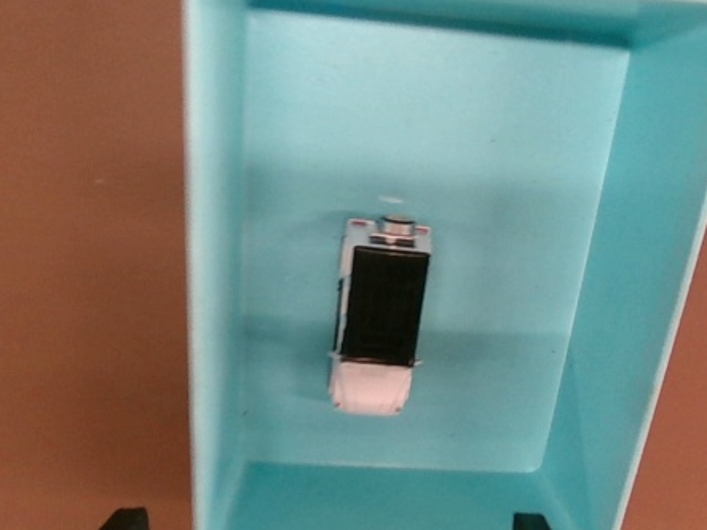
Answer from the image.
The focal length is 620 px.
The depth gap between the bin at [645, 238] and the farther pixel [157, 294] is 2.7 inches.
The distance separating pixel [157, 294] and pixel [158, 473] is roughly 5.3 inches.
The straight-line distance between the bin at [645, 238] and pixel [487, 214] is 3.7 inches.
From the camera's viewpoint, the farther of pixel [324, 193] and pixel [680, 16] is pixel [324, 193].
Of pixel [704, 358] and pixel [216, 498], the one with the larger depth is pixel [704, 358].
